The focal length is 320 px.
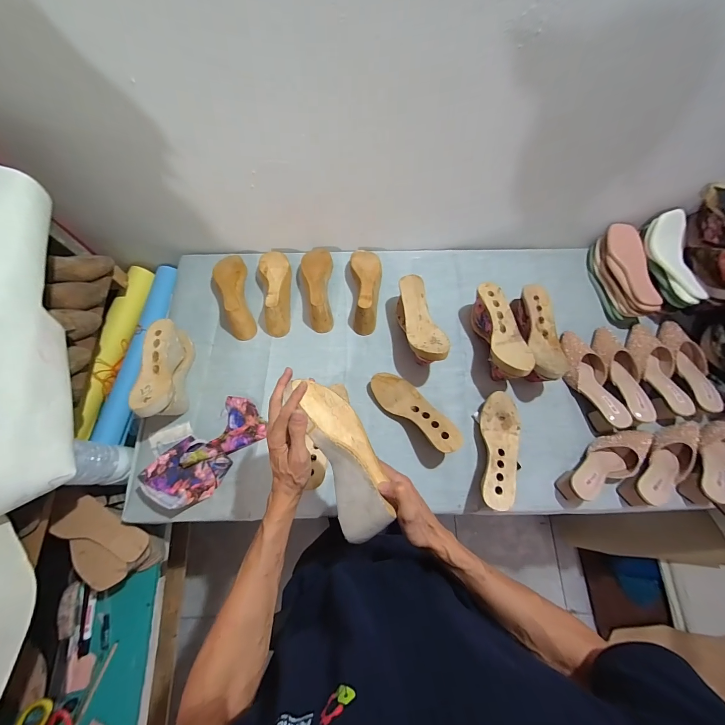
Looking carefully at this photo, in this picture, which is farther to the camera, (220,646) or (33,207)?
(33,207)

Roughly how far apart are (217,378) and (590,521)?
5.016 feet

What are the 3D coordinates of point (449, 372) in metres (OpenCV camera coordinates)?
(0.221, 0.024, 0.806)

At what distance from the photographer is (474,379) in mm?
831

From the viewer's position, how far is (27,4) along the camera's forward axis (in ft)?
1.461

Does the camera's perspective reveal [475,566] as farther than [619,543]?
No

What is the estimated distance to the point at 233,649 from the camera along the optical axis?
35.3 cm

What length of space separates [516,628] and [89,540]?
855 millimetres

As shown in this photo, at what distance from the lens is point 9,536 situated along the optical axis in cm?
50.6

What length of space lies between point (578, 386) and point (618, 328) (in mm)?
250

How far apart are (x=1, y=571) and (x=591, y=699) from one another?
0.733m

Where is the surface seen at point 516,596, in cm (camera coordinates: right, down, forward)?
(19.2, 29.2, 39.8)

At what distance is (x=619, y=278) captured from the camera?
0.841 meters

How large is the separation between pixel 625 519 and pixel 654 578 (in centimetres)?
24.1

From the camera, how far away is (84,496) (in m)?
0.728

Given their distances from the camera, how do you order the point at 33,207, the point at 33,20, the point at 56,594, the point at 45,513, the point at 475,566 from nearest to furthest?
the point at 475,566, the point at 33,20, the point at 33,207, the point at 45,513, the point at 56,594

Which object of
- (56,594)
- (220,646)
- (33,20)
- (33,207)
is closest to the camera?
(220,646)

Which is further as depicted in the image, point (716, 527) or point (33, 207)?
point (716, 527)

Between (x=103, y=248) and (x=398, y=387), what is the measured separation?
0.947 m

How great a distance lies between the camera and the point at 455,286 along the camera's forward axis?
88.6 cm

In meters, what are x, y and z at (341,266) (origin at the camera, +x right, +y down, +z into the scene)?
(-0.061, -0.275, 0.918)

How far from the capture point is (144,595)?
76.2 cm

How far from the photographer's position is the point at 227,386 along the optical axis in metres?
0.782
